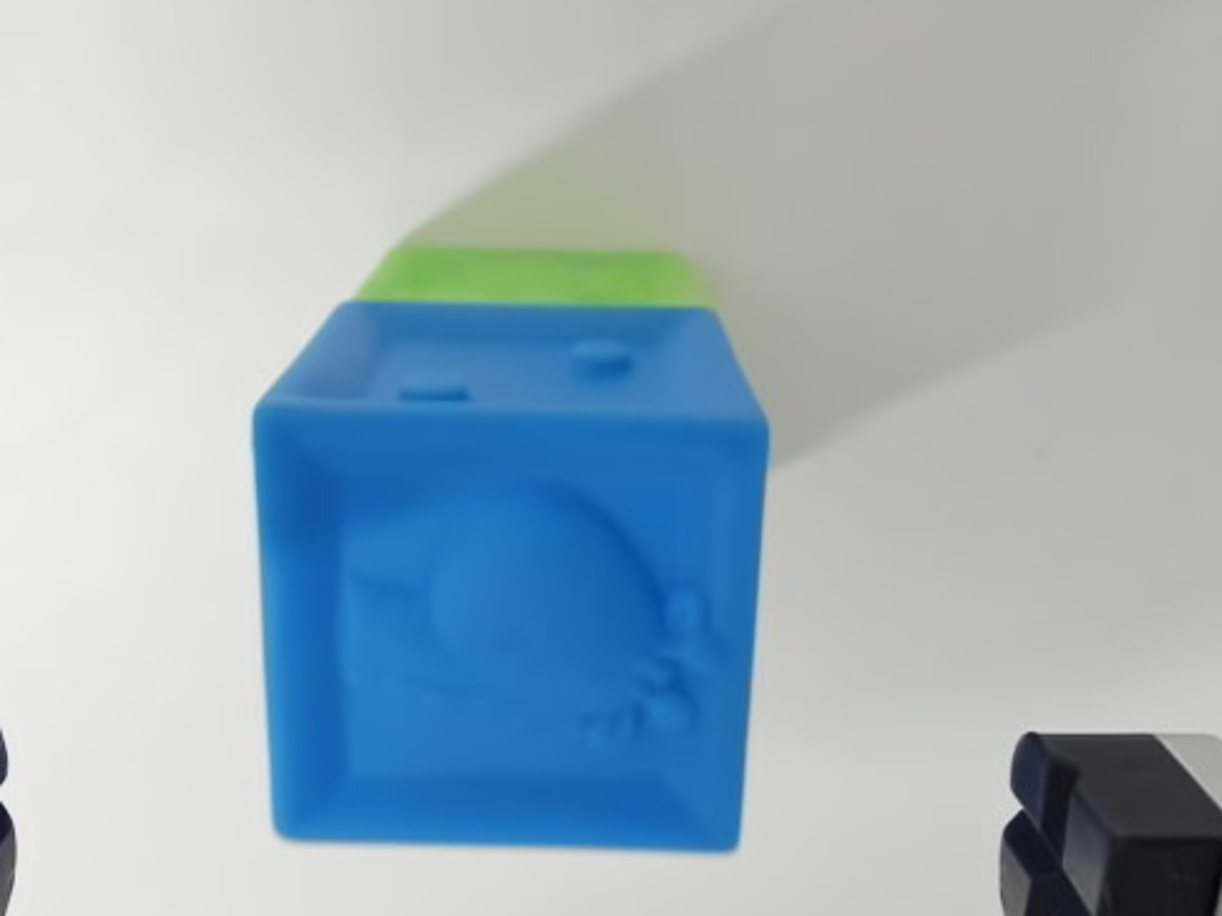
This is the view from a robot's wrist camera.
(1) How wide should I open the fingers to get around the blue cube?
A) 0.05 metres B) 0.22 metres C) 0.11 metres
Solution: A
(2) Tell me how far into the scene the blue cube sits, measured from the camera.
A) 0.07 metres B) 0.04 metres C) 0.14 metres
Solution: C
